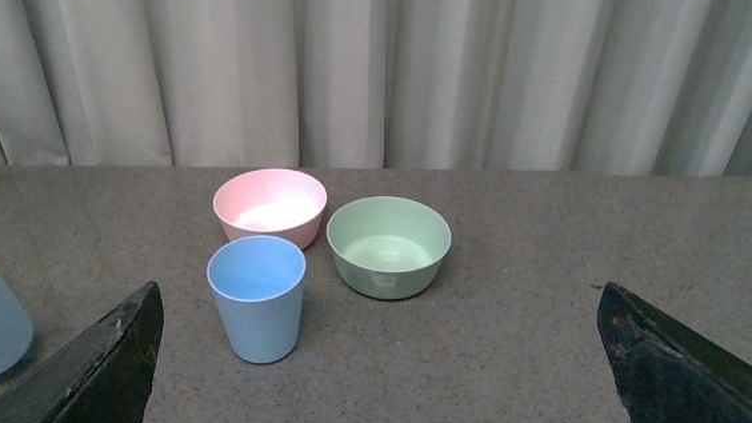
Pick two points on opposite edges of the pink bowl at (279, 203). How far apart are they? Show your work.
Real size: about 11.7 cm
Opposite edges: (213, 199), (322, 211)
Size in pixels = sqrt((322 - 213)^2 + (211 - 199)^2) = 110 px
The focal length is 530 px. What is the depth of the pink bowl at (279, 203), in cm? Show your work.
Distance = focal length * real size / size in pixels = 530 * 11.7 / 110 = 56.4 cm
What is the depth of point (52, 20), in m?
0.63
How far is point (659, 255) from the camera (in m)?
0.55
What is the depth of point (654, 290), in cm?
50.7
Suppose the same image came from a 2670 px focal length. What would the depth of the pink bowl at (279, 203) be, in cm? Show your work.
Distance = focal length * real size / size in pixels = 2670 * 11.7 / 110 = 284.0 cm
